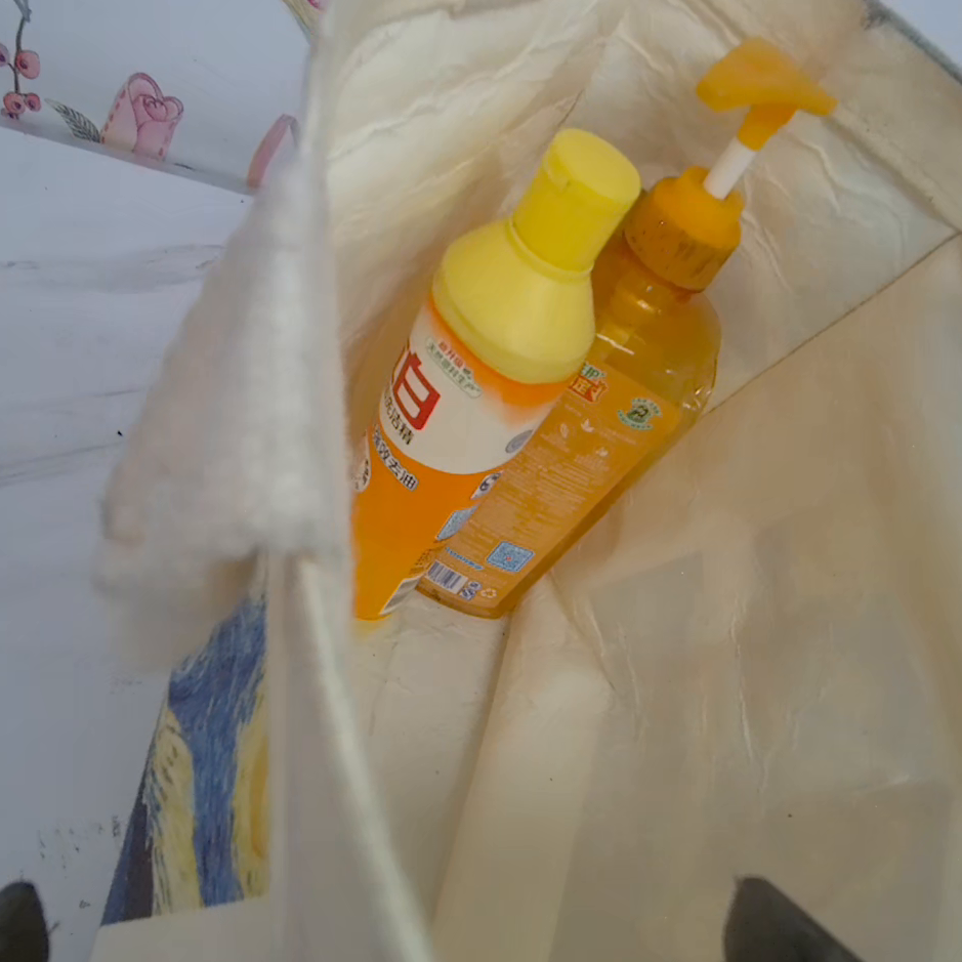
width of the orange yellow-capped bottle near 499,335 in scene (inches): 2.0
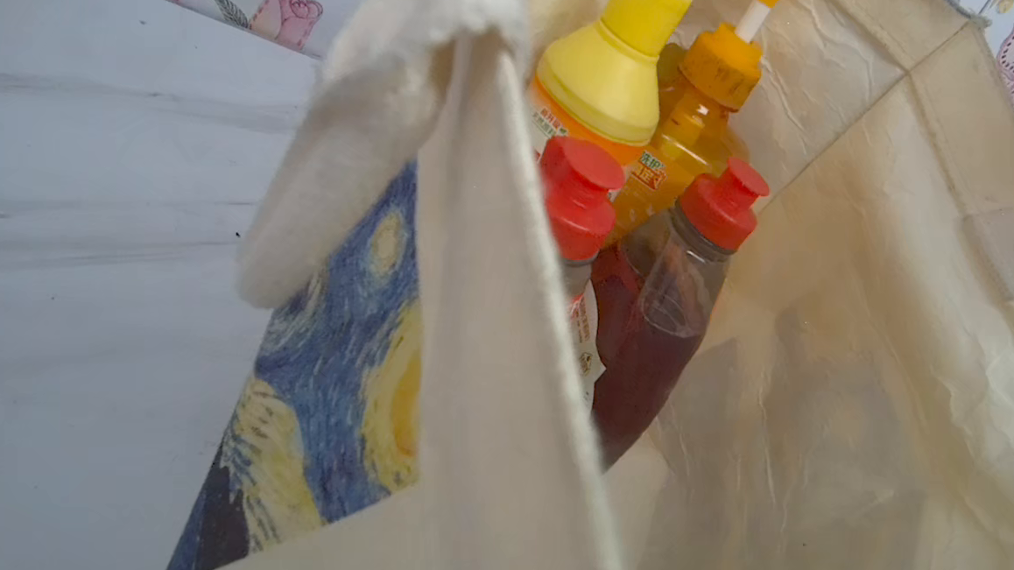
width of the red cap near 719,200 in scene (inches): 1.1
